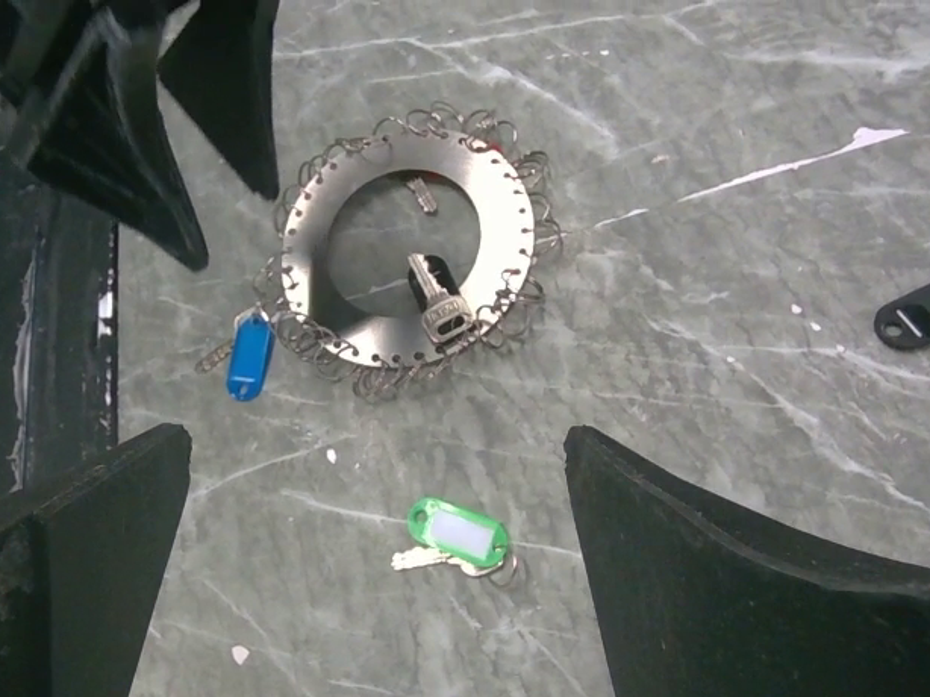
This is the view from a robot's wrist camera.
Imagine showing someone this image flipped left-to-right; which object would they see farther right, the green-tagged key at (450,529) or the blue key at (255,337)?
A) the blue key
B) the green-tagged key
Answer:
A)
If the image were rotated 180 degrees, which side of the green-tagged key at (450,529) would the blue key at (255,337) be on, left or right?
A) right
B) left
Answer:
A)
